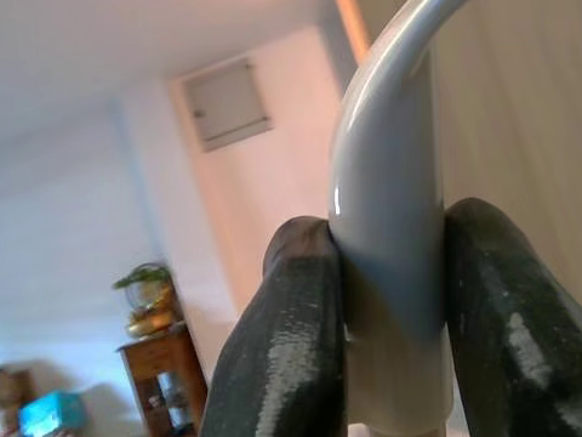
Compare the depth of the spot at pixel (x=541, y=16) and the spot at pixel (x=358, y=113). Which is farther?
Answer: Of the spot at pixel (x=541, y=16) and the spot at pixel (x=358, y=113), the one with the larger depth is the spot at pixel (x=541, y=16).
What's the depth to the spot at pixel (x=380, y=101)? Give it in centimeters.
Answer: The camera sees the spot at pixel (x=380, y=101) at a depth of 7.3 cm.
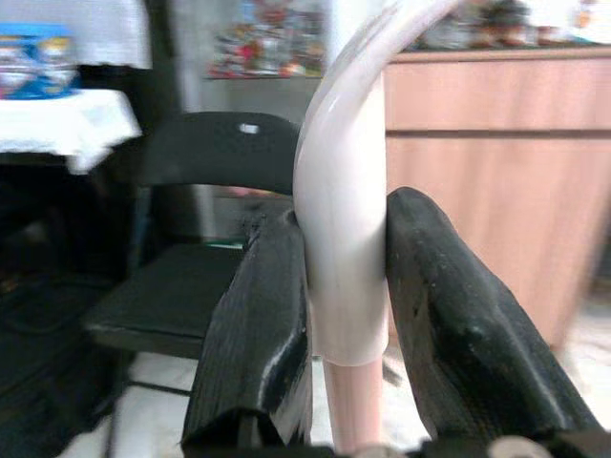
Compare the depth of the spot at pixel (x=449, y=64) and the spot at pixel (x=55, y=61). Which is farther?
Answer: Of the spot at pixel (x=449, y=64) and the spot at pixel (x=55, y=61), the one with the larger depth is the spot at pixel (x=55, y=61).
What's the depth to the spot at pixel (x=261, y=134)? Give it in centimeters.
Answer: The camera sees the spot at pixel (x=261, y=134) at a depth of 89.7 cm.
